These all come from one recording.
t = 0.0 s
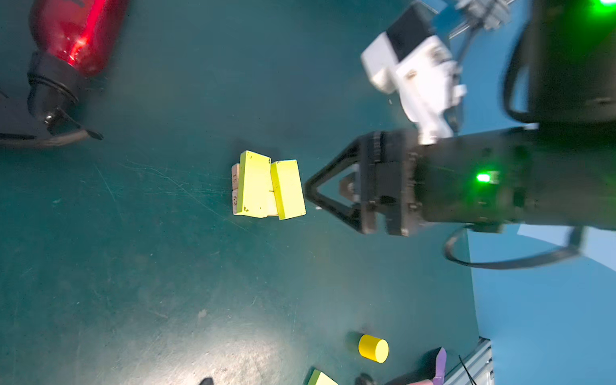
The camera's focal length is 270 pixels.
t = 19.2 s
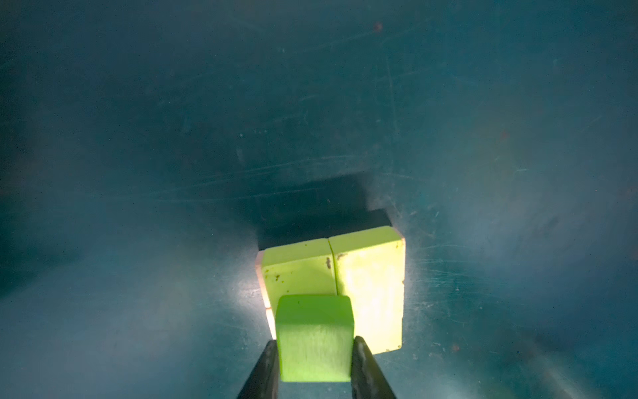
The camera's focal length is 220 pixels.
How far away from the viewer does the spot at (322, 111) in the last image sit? About 10.1 cm.
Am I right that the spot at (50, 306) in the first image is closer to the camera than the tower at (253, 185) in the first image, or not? Yep.
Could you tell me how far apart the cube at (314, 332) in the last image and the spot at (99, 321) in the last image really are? About 13.1 cm.
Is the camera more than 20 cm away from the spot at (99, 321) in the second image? Nope.
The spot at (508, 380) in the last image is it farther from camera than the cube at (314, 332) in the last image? Yep.
